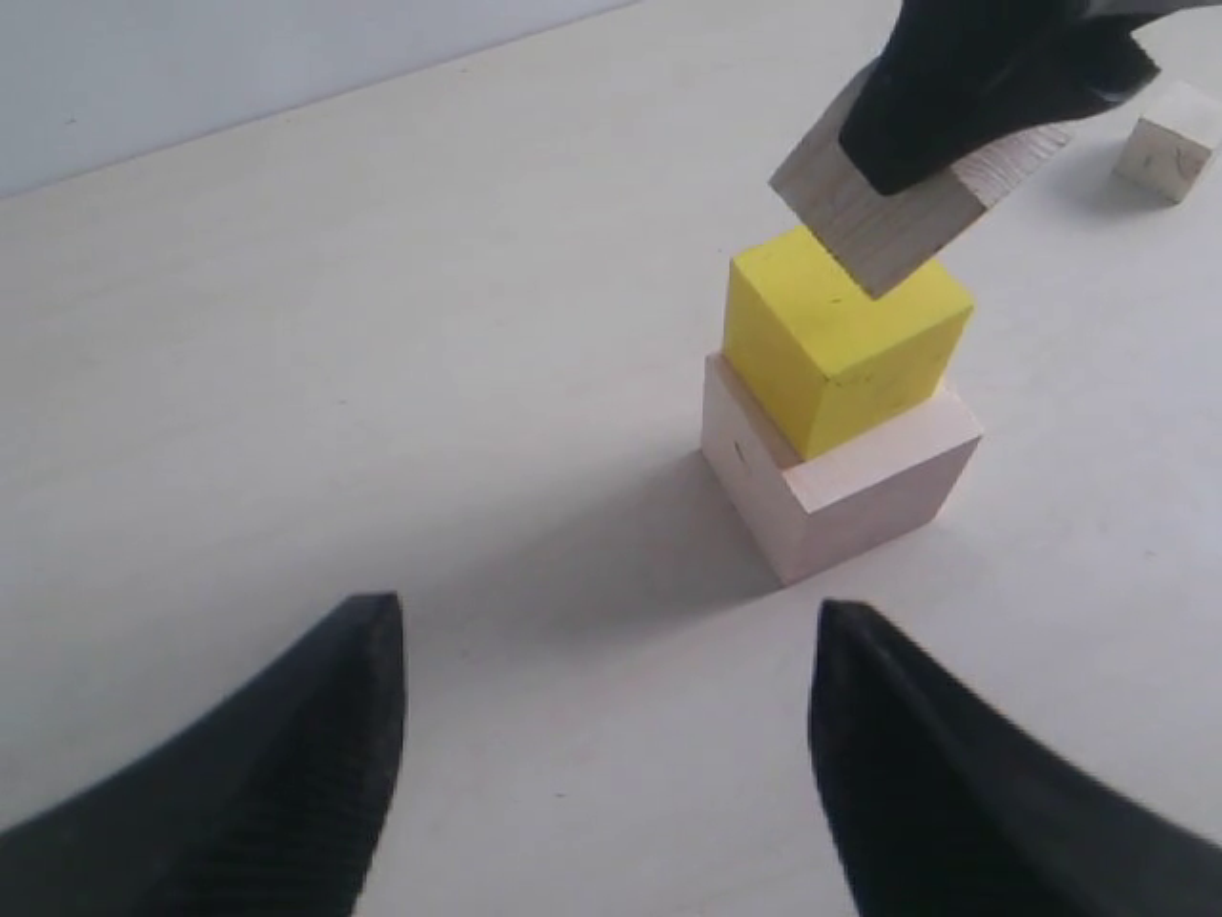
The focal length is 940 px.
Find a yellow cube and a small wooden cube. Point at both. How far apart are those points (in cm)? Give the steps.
Yellow cube: at (829, 358), depth ~ 31.1 cm
Small wooden cube: at (816, 514), depth ~ 35.5 cm
Offset across the image ~ 5.7 cm
Depth offset = 35.5 - 31.1 = 4.4 cm
Distance = sqrt(offset across the image**2 + depth offset**2) = sqrt(5.7**2 + 4.4**2) = 7.2 cm
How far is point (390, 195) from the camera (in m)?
0.558
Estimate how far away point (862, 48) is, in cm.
60.4
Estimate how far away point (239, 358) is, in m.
0.500
